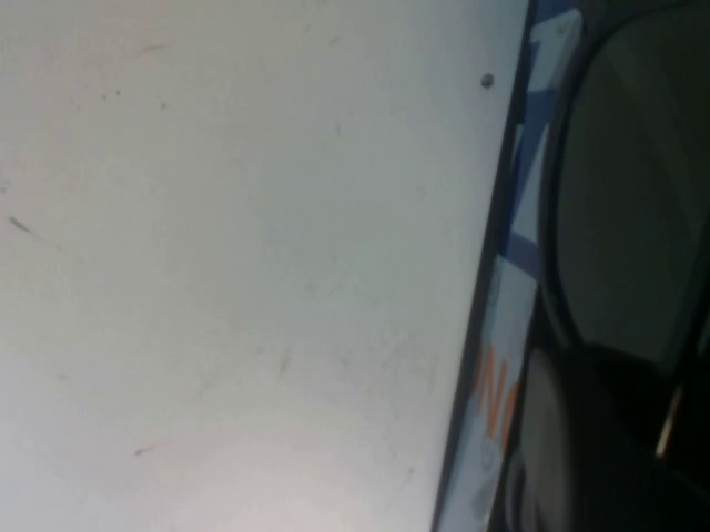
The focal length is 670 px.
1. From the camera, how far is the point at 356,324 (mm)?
173 millimetres.
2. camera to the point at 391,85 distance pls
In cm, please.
16.2 centimetres.
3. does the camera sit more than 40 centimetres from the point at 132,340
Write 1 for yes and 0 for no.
0
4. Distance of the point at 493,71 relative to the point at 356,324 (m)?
0.070 metres.
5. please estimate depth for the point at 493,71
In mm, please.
162 millimetres.
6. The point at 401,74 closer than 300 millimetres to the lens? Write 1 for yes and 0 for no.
1
